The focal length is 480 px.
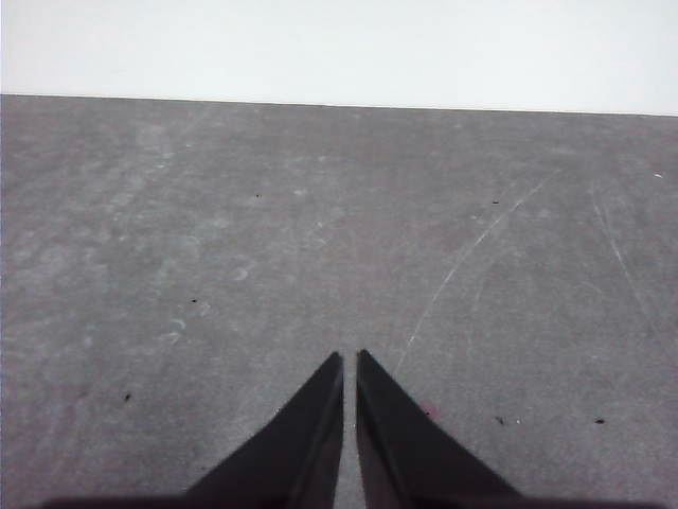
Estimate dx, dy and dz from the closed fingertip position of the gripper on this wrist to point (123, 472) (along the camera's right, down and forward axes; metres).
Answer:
(-0.104, 0.071, 0.097)

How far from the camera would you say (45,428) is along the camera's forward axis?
0.237m

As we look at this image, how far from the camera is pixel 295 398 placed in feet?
0.313

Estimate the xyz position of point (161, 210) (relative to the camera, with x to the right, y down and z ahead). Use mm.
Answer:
(-164, -38, 424)

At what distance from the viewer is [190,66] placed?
658mm

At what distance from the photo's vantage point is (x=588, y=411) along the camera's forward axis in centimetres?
25.9

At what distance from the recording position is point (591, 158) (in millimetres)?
561

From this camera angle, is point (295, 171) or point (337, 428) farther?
point (295, 171)

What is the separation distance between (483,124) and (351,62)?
199mm

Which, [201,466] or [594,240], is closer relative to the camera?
[201,466]

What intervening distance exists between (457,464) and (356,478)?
166 millimetres

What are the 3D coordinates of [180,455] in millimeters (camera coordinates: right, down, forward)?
(-79, 96, 229)

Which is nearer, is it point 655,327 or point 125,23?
point 655,327

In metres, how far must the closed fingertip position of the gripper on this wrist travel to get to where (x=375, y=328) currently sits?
0.186

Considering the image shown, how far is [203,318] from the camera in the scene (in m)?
0.308

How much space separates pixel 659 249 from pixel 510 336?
19.1 centimetres

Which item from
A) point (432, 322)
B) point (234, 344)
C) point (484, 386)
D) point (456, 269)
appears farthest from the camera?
point (456, 269)

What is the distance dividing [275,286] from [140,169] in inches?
9.76

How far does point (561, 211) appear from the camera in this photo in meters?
0.449

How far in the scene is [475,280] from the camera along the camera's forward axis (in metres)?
0.354

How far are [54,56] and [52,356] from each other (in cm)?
54.7

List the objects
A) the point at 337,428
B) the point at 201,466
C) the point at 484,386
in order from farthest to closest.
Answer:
the point at 484,386
the point at 201,466
the point at 337,428

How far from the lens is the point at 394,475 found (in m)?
0.073

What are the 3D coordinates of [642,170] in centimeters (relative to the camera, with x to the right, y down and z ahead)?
(32.9, -9.3, 53.6)

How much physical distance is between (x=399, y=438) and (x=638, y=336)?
292 mm

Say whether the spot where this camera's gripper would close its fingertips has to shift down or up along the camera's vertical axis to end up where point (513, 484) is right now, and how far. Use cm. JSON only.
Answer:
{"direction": "down", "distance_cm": 7.8}

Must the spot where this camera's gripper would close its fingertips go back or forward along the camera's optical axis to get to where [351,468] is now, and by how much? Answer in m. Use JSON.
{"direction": "forward", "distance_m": 0.102}
